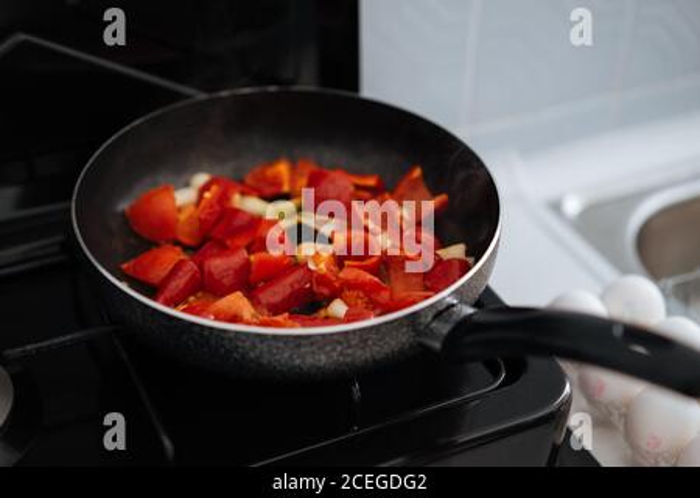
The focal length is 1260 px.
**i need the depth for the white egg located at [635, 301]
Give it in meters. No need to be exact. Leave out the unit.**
0.87

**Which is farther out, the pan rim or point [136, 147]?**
point [136, 147]

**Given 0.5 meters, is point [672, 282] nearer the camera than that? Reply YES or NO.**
NO

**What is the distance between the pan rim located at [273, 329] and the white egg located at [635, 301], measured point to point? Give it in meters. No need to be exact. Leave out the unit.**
0.31

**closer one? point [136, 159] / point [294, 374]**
point [294, 374]

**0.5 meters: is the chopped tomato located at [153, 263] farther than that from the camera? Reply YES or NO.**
YES

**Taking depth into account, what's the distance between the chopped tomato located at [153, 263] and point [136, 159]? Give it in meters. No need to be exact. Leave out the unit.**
0.10

